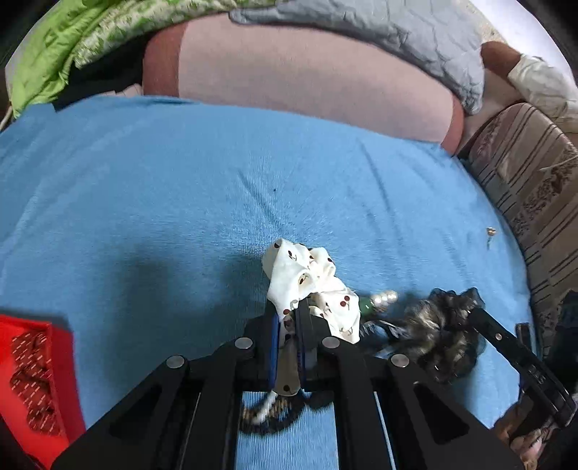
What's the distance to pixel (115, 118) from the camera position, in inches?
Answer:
Measured from the camera, pixel (115, 118) is 9.5 in away.
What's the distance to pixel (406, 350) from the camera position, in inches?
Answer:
Measured from the camera, pixel (406, 350) is 5.2 in away.
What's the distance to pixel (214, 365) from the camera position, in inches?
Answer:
Measured from the camera, pixel (214, 365) is 2.6 in away.
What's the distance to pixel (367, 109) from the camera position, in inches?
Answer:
Measured from the camera, pixel (367, 109) is 14.9 in away.
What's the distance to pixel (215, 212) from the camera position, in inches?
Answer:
Measured from the camera, pixel (215, 212) is 7.9 in away.
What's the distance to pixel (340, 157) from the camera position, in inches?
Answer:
Measured from the camera, pixel (340, 157) is 11.8 in away.
